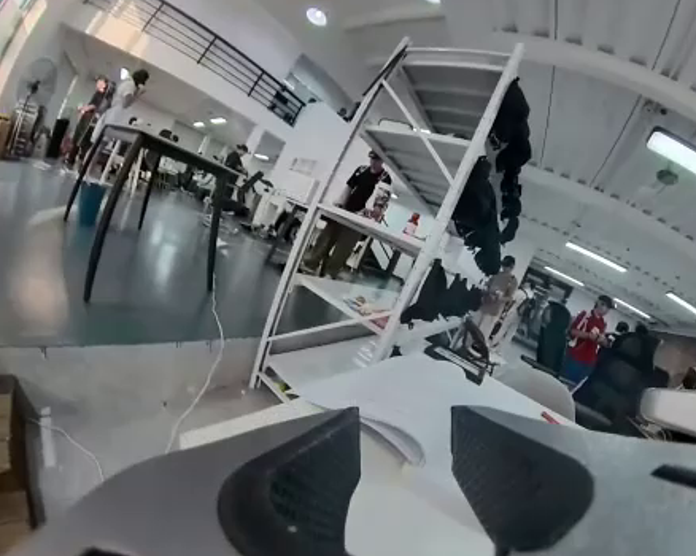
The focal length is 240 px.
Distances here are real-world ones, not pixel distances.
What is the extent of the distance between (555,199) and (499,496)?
4.168 m

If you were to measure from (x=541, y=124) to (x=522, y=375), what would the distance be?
8.604 feet

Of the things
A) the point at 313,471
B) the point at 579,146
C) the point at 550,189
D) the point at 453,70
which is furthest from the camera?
the point at 550,189

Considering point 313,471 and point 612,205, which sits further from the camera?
point 612,205

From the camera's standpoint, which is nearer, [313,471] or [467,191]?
[313,471]

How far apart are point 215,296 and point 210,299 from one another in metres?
0.058

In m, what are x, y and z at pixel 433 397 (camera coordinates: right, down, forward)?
(0.122, 0.182, 0.318)

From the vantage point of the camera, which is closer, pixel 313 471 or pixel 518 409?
pixel 313 471

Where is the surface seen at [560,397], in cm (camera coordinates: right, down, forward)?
(68.9, 40.7, 54.4)

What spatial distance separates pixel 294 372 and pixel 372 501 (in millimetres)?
1146

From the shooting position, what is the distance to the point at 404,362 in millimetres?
431

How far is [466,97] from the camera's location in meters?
0.965

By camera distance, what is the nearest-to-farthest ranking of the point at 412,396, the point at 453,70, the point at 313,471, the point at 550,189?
the point at 313,471
the point at 412,396
the point at 453,70
the point at 550,189

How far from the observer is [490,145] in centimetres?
89.8

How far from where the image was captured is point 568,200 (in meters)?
2.469

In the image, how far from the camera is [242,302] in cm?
148.2

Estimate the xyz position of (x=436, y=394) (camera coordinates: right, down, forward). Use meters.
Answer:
(0.132, 0.185, 0.332)

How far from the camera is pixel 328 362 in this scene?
143.1 centimetres

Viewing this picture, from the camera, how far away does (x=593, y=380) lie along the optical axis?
0.769 meters

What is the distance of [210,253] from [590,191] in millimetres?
3979

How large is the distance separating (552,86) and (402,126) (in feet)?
5.779

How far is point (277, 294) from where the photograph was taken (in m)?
1.125

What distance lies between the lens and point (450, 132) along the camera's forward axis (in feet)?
4.473
